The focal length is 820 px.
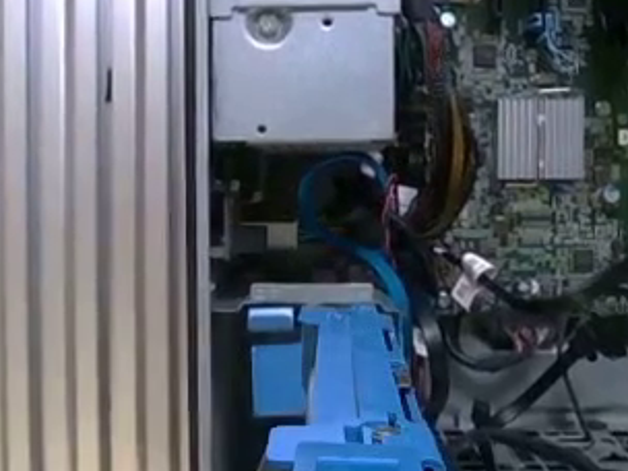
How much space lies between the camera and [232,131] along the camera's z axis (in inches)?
10.98

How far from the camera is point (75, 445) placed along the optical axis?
45.1cm

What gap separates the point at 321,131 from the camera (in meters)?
0.279

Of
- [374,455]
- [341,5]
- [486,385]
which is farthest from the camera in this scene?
[486,385]

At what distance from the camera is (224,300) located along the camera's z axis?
0.302m

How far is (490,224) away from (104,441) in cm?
24.1

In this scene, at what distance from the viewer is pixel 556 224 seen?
426 millimetres

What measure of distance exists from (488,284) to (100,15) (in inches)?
9.97

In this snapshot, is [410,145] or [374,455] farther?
[410,145]

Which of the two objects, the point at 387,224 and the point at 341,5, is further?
the point at 387,224

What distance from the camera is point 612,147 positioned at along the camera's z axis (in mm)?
424

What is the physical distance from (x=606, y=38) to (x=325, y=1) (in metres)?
0.205

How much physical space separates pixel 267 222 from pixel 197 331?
75mm

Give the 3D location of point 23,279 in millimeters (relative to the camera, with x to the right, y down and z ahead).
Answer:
(-160, 24, 445)

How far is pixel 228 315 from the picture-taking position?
29.4 cm

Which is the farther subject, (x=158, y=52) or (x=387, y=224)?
(x=158, y=52)

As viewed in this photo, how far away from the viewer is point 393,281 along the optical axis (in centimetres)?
33.6

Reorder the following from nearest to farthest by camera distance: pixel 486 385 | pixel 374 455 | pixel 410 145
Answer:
pixel 374 455 < pixel 410 145 < pixel 486 385

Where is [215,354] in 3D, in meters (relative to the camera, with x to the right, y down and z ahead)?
(-0.036, 0.044, 0.300)

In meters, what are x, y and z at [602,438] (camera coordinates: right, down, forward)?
(0.146, 0.103, 0.420)

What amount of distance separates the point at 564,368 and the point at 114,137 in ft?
0.871

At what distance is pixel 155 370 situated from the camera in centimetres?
44.8

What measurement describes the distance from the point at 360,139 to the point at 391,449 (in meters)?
0.170
